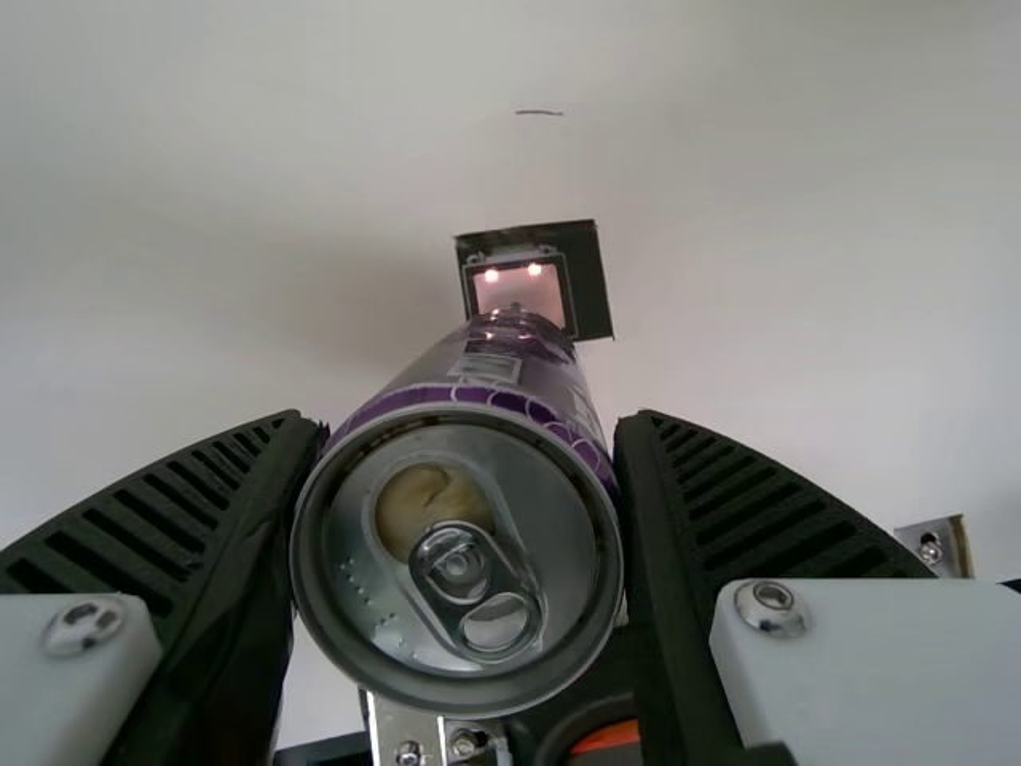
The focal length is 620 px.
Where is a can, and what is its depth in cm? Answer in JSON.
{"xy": [458, 562], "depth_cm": 10.0}
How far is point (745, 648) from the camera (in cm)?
6.4
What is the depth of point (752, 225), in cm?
31.9
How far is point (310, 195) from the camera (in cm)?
29.7
